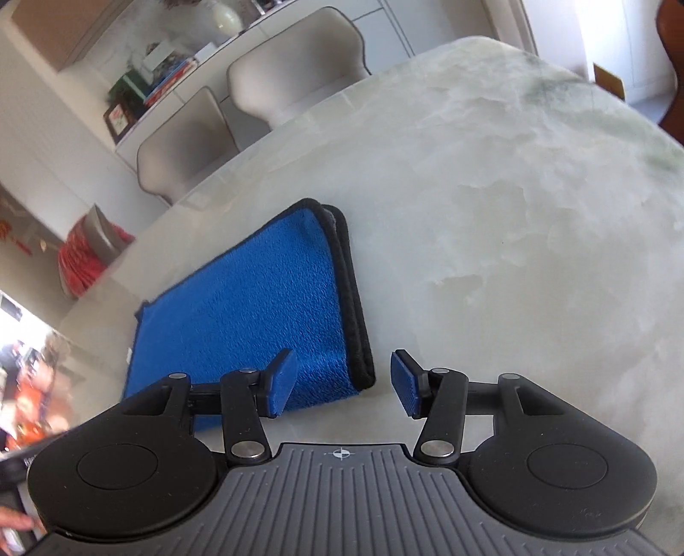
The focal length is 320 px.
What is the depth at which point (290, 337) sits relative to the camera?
200 mm

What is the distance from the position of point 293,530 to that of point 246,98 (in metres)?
1.104

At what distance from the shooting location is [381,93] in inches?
14.86

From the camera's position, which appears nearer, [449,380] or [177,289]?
[449,380]

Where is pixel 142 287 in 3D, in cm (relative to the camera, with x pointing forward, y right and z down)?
(43.8, -32.1, 0.7)

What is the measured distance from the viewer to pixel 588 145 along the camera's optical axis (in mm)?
175

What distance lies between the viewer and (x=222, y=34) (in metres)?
1.024

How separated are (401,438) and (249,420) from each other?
10.7 cm

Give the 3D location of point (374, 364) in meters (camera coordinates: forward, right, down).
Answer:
(0.180, 0.018, 0.047)

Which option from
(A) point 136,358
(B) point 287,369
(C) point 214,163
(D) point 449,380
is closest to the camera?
(D) point 449,380

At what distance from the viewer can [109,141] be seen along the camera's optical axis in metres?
1.074

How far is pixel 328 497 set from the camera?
1.78 inches

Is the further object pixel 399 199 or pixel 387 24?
pixel 387 24

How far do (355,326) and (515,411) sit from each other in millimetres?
119

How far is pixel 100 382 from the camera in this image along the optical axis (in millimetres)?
366

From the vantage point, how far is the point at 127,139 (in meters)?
1.067

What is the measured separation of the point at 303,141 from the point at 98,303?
22.57 inches

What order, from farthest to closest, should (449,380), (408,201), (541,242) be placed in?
(408,201)
(541,242)
(449,380)

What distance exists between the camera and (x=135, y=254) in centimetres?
56.3

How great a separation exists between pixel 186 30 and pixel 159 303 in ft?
4.876

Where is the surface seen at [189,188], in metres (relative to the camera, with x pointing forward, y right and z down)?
(1.101, -0.599, -0.363)

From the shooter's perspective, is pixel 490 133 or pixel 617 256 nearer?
pixel 617 256

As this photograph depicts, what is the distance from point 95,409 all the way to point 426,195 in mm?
509
